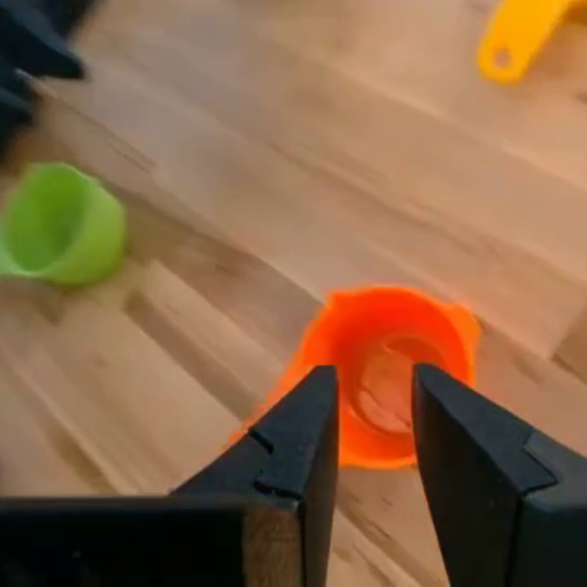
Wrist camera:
<question>If the yellow measuring cup @ (506, 59) and the green plastic measuring cup @ (52, 238) traded places, would the green plastic measuring cup @ (52, 238) end up to the left or right of the yellow measuring cup @ (506, 59)?</question>
<answer>right</answer>
<question>With a horizontal ruler's zero at the left edge of the photo, which has the smaller reading, the orange cup @ (382, 328) or the yellow measuring cup @ (506, 59)?</question>
<answer>the orange cup</answer>
<question>Told to pick the object farther left in the photo, which should the robot choose: the green plastic measuring cup @ (52, 238) or the orange cup @ (382, 328)?</question>
<answer>the green plastic measuring cup</answer>
<question>Scanning upward from the bottom edge of the image, which of the yellow measuring cup @ (506, 59) or the orange cup @ (382, 328) do you hit last?</question>
<answer>the yellow measuring cup</answer>
